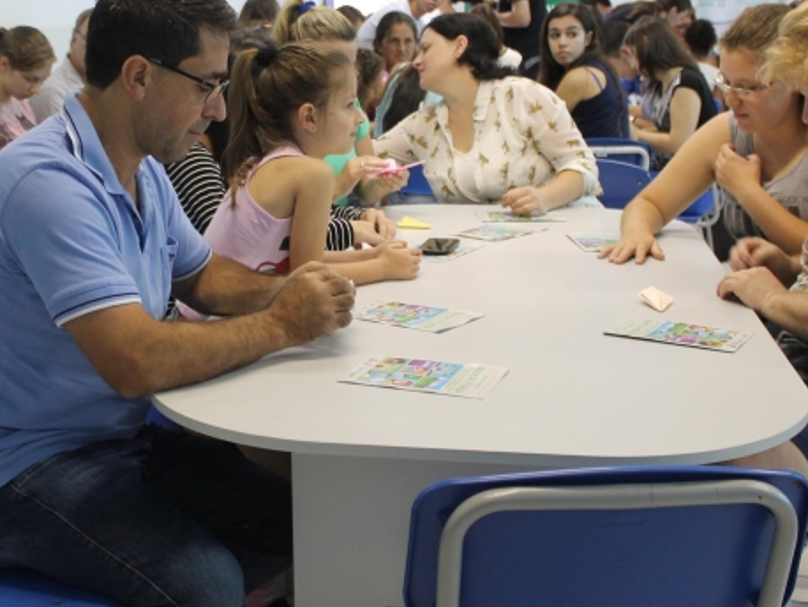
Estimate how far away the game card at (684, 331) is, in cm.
182.4
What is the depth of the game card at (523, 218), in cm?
304.2
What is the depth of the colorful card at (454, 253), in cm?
251.9
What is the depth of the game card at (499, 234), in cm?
277.0
